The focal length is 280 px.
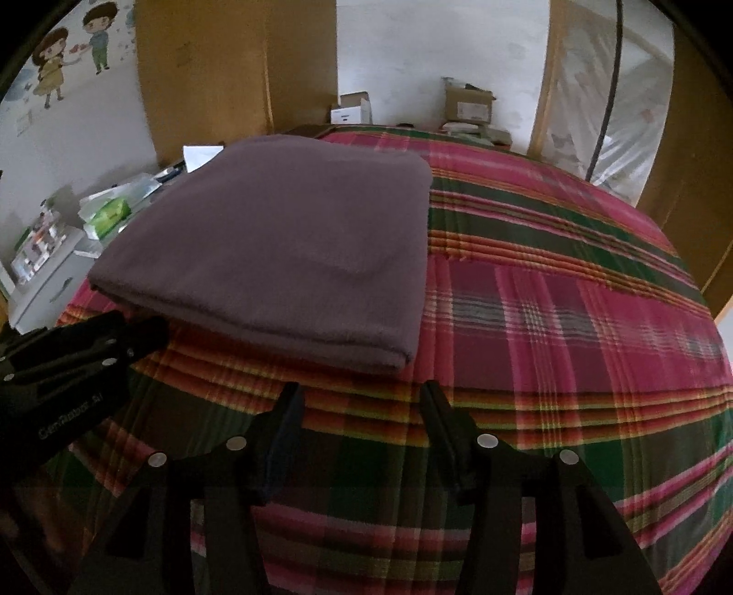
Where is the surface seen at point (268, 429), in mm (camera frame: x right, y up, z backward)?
(-31, -37, -81)

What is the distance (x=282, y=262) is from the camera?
131mm

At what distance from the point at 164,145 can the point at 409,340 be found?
1576mm

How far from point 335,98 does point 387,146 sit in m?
1.125

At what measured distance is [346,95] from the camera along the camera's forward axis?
1082 mm

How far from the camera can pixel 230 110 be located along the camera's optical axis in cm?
76.3

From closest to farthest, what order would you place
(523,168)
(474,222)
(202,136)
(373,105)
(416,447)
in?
(416,447) → (474,222) → (523,168) → (202,136) → (373,105)

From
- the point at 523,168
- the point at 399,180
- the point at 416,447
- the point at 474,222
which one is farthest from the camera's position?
the point at 523,168

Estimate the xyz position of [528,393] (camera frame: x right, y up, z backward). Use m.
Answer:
(0.084, -0.041, -0.124)

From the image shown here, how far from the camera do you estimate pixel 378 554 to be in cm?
8.1

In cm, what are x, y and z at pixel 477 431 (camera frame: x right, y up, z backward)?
(3.6, -3.8, -8.0)

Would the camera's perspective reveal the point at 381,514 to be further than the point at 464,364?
No

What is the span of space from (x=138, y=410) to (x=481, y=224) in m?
0.281

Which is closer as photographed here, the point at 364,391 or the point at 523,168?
the point at 364,391

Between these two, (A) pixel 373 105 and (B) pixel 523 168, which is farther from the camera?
(A) pixel 373 105

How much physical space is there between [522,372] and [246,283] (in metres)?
0.146

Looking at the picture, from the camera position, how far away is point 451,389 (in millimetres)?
128

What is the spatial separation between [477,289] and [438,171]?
191 mm

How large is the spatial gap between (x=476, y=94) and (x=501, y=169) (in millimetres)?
885

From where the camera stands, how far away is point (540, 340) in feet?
0.473

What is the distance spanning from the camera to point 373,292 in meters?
0.120

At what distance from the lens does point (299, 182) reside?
0.168 meters

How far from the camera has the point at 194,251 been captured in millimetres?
131
